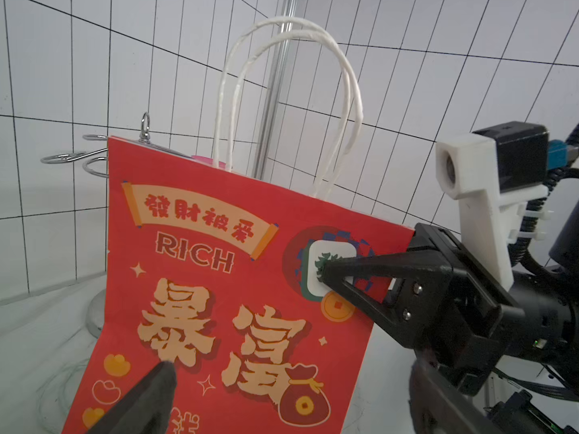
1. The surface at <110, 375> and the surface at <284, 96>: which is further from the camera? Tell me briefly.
That would be the surface at <284, 96>.
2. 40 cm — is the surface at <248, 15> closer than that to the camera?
Nope
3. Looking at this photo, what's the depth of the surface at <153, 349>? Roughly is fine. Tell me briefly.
The surface at <153, 349> sits about 22 cm away.
